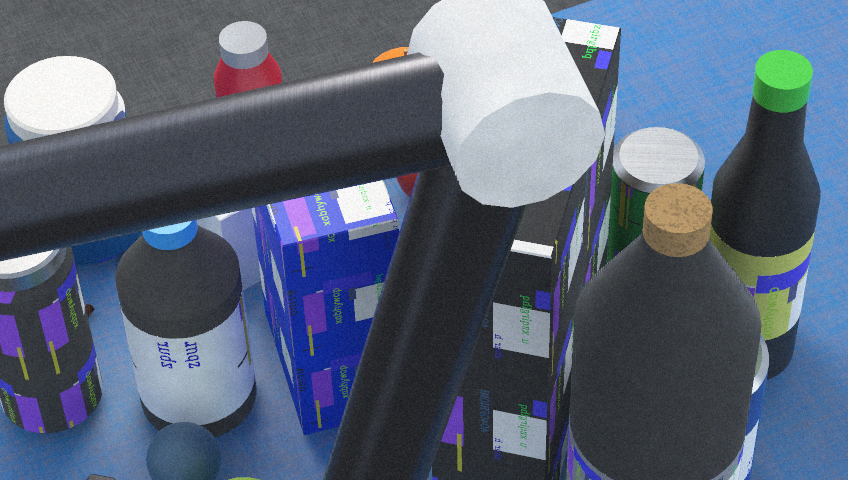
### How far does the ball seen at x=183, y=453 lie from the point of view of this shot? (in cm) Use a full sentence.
From the lens, the ball seen at x=183, y=453 is about 116.8 cm away.

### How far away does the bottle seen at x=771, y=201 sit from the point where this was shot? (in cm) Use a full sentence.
The bottle seen at x=771, y=201 appears at a camera distance of 113.0 cm.

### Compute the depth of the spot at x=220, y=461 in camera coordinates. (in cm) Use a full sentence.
The spot at x=220, y=461 appears at a camera distance of 118.8 cm.

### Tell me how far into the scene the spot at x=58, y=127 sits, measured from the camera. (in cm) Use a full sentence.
The camera is separated from the spot at x=58, y=127 by 122.8 cm.

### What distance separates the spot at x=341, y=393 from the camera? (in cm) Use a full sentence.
From where the picture was taken, the spot at x=341, y=393 is about 120.5 cm away.

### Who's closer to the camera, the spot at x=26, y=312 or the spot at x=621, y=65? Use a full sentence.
Comparing the spot at x=26, y=312 with the spot at x=621, y=65, the nearer to the camera is the spot at x=26, y=312.

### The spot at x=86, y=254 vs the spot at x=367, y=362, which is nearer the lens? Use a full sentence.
For the spot at x=86, y=254 versus the spot at x=367, y=362, closer to the camera is the spot at x=367, y=362.

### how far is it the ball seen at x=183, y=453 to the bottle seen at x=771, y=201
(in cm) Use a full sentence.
Measured in 3D, the distance from the ball seen at x=183, y=453 to the bottle seen at x=771, y=201 is 35.7 cm.

